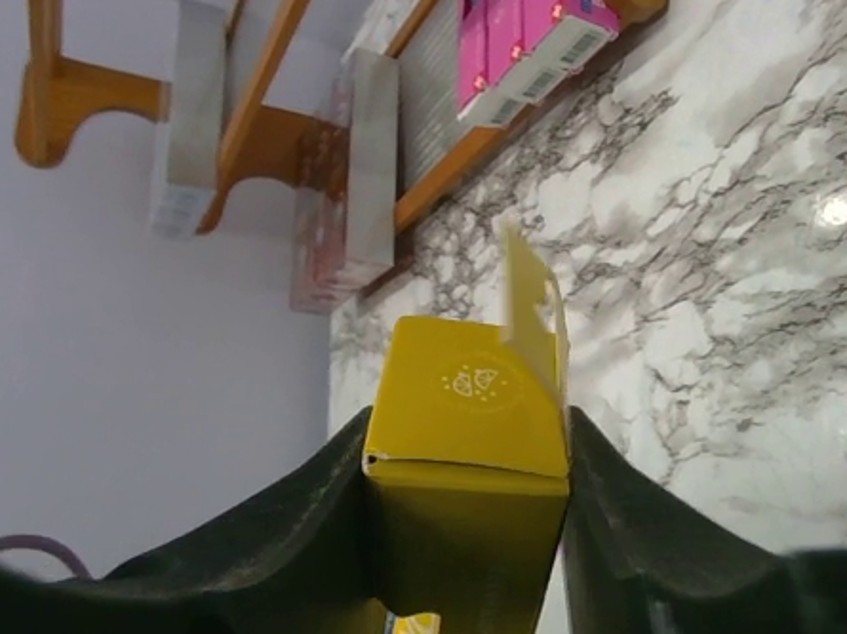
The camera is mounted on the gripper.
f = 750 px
* **left or right from the jaws to the pink carton near (568, 19):** Right.
* **finger-to-yellow carton near (467, 455) gap:** 36 millimetres.
* **the pink carton near (568, 19) observed depth:** 356 millimetres.
